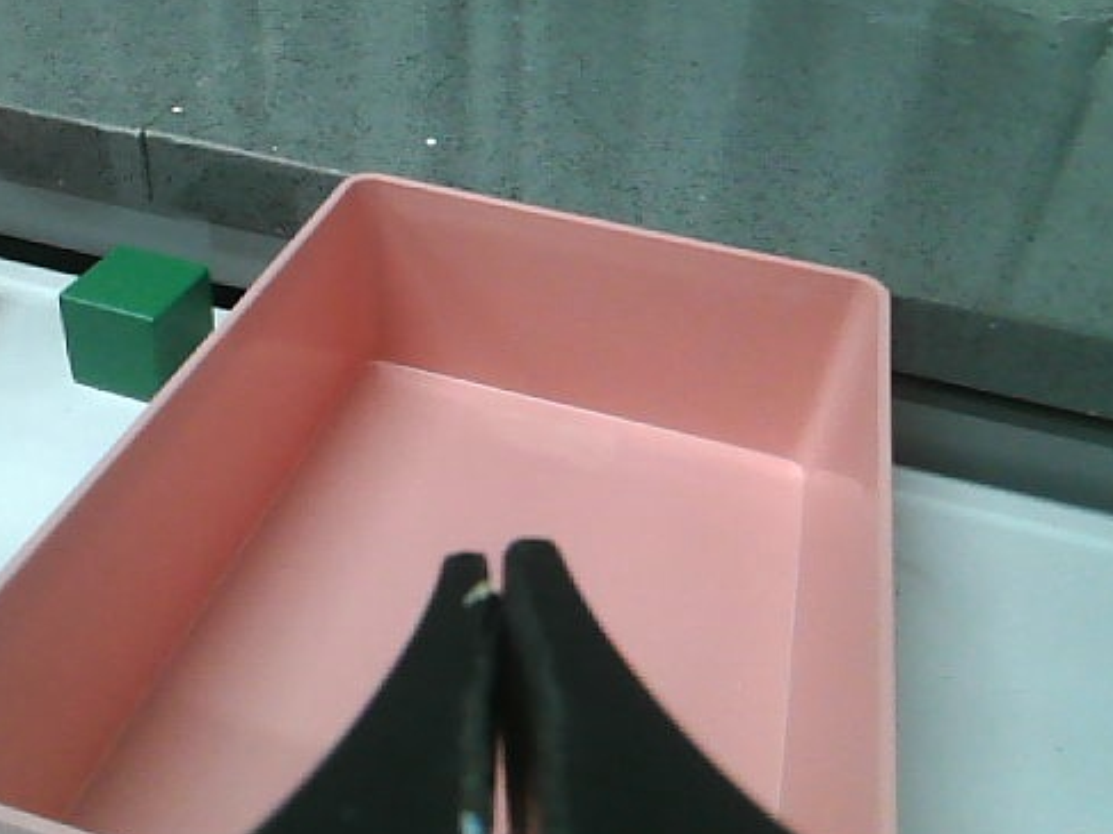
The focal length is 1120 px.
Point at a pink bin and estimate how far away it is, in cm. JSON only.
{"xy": [458, 373], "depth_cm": 53.3}
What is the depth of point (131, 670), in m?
0.37
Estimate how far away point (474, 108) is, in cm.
58.7
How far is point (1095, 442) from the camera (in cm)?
49.0
